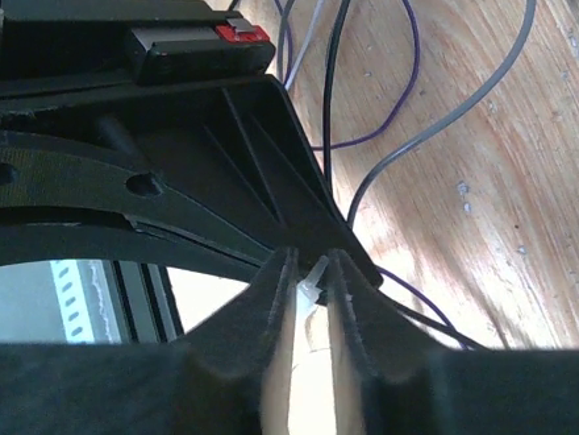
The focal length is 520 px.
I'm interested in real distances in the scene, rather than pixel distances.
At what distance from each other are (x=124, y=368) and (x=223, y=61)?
0.13m

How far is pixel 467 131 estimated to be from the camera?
0.597ft

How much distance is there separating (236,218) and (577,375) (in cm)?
12.1

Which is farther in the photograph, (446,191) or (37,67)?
(446,191)

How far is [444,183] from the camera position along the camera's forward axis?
189 mm

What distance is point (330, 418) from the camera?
9.05 inches

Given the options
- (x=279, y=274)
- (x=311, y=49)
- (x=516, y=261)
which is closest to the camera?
(x=279, y=274)

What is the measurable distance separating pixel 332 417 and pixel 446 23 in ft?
0.56

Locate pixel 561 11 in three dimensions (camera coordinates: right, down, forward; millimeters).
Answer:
(88, -67, 158)

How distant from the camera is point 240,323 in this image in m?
0.09

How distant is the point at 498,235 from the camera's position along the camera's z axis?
0.18m

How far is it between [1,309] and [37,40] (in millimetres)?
406

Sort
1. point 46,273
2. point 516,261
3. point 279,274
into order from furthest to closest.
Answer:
point 46,273 → point 516,261 → point 279,274

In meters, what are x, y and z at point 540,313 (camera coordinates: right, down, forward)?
(0.084, 0.032, 0.168)

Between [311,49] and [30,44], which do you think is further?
[311,49]

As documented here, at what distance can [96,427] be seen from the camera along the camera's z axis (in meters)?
0.03

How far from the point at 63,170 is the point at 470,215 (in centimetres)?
13.2

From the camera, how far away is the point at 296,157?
175 mm

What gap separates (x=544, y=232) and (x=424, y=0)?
0.10 metres

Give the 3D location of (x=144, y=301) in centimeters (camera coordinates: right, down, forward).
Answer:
(-8.7, 5.0, 32.0)

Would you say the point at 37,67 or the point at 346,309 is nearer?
the point at 346,309

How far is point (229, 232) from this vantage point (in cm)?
14.8

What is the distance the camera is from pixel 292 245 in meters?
0.15
